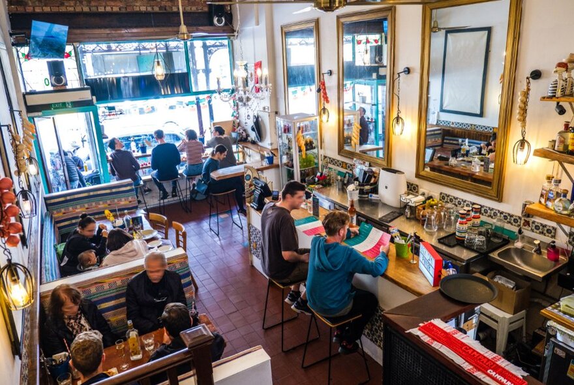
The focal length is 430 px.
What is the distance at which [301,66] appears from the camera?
285 inches

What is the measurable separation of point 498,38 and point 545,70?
588 mm

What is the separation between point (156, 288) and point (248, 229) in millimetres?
2196

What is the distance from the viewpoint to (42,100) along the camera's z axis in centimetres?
687

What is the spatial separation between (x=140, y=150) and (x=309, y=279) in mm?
6475

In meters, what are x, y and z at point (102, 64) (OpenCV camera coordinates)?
(-3.48, -2.41, 8.13)

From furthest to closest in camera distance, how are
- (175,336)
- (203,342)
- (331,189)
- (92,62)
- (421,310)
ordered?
(92,62) > (331,189) > (175,336) > (421,310) > (203,342)

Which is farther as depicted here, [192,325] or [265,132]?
[265,132]

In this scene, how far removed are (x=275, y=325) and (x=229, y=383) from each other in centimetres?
197

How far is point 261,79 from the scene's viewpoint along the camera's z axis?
26.9ft

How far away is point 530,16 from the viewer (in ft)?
12.2

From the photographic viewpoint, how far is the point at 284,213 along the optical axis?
13.4ft

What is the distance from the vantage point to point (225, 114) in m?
9.69

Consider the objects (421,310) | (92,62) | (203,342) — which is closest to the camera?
(203,342)

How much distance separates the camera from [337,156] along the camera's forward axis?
6672 millimetres

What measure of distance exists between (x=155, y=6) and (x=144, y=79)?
4.47 ft

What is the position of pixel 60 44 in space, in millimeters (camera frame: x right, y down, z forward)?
(-3721, -2443, 7113)

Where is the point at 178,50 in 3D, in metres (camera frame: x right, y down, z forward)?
(-2.21, -2.89, 8.79)

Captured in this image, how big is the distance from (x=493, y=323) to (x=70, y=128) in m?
7.47

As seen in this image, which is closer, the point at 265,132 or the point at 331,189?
the point at 331,189

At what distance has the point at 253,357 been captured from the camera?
279cm

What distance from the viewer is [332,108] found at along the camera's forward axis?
6.56 metres

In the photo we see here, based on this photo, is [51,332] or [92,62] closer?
[51,332]
